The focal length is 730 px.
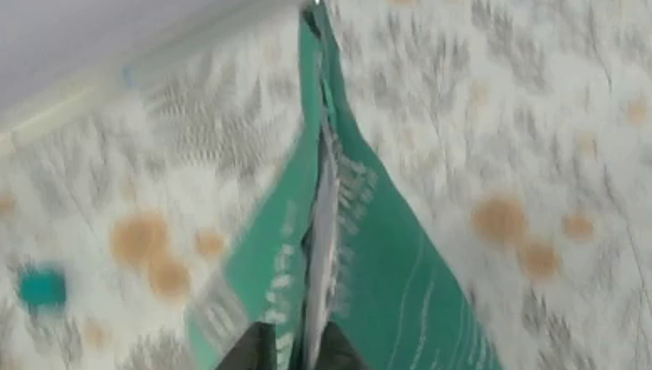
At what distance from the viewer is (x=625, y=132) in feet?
1.819

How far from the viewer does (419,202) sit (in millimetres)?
542

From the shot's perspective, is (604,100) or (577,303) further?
(604,100)

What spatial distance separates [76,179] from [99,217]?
0.042 metres

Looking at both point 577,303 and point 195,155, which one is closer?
point 577,303

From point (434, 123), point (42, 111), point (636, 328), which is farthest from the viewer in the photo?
point (42, 111)

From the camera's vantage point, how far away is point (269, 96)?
59.4 cm

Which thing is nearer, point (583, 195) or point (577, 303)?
point (577, 303)

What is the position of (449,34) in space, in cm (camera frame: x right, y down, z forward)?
(9.9, -12.0, 60.6)

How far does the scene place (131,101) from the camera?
603mm

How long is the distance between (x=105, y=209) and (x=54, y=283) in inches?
2.87

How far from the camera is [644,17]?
1.962 feet

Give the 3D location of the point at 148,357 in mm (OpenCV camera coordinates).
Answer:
(-127, 123, 504)

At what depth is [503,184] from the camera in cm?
54.3

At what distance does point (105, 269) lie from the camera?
0.537 metres

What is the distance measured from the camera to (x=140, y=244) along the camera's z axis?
0.544 meters

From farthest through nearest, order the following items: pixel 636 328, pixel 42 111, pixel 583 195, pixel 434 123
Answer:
pixel 42 111, pixel 434 123, pixel 583 195, pixel 636 328

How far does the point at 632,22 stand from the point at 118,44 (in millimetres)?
429

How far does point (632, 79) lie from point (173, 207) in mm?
365

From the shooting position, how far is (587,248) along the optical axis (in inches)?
20.31

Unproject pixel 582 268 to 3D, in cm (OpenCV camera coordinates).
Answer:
(17.8, 5.9, 50.9)

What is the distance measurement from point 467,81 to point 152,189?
0.857ft

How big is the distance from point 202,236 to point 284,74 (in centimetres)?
15.2
